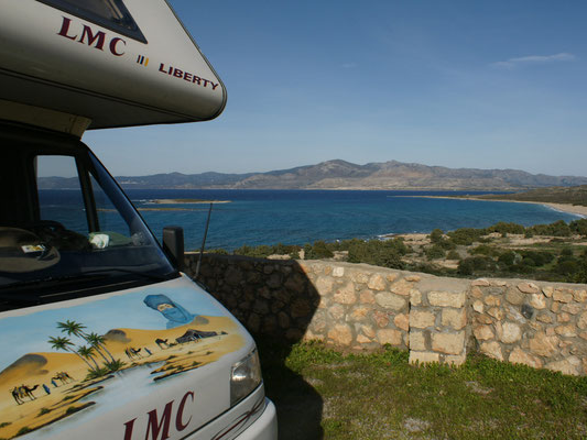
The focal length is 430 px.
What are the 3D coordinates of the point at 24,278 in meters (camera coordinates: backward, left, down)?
(-2.24, 1.42, 0.31)

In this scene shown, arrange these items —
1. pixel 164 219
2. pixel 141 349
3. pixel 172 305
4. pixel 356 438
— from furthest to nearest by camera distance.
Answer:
pixel 164 219
pixel 356 438
pixel 172 305
pixel 141 349

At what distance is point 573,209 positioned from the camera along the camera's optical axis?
7666 centimetres

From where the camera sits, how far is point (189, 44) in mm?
3440

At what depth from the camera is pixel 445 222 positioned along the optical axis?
2679 inches

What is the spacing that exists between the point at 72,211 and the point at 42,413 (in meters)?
1.74

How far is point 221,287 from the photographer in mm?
6880

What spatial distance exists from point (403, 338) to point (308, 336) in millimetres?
1324

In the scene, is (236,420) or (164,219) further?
(164,219)

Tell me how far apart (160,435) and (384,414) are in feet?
9.41

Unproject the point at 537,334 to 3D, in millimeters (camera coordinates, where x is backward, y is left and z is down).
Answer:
(-5053, -2842, 1340)

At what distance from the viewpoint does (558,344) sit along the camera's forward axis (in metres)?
4.96

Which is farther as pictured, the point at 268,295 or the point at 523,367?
the point at 268,295

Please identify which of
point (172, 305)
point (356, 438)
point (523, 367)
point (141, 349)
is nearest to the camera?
point (141, 349)

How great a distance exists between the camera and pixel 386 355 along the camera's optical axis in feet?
18.2

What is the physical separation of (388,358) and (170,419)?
4.02m

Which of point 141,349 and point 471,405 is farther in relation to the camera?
point 471,405

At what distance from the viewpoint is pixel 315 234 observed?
49.3 metres

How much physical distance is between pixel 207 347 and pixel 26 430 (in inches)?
35.6

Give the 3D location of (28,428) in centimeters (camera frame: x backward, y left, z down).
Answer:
(-158, 99, 78)

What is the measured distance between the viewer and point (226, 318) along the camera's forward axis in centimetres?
266

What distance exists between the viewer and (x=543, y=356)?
503 cm

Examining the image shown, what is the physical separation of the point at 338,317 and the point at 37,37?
4.84 metres
